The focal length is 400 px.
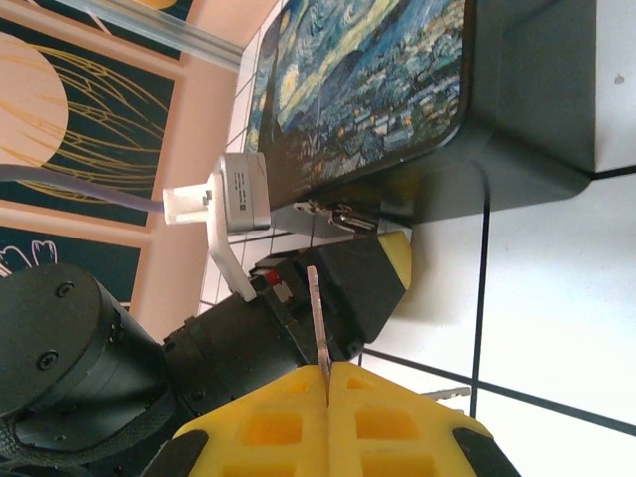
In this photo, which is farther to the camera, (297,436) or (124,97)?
(124,97)

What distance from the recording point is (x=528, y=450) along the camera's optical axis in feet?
0.56

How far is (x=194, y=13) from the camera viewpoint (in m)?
0.76

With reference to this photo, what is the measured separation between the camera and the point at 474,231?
8.59 inches

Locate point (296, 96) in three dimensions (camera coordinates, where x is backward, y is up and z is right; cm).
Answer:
(-25.6, 9.2, -1.4)

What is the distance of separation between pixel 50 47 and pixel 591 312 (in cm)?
88.3

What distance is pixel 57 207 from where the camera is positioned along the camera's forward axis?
69.0 cm

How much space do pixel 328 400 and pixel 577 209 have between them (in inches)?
6.16

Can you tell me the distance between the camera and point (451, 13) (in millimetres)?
140

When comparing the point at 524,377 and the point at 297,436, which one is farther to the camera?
the point at 524,377

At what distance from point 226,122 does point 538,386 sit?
0.80m

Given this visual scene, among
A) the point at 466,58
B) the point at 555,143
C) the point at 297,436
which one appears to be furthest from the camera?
the point at 555,143

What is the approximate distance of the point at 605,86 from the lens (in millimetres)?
172

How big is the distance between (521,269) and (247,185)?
144mm

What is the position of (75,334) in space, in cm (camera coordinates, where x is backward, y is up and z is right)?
(-12.7, -3.1, -7.9)

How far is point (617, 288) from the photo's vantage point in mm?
153

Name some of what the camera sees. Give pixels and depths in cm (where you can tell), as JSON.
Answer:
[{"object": "padlock", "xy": [333, 214], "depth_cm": 23.3}, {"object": "box", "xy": [398, 89], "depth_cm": 15.9}, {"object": "key", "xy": [318, 318]}]

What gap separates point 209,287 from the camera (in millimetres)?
682
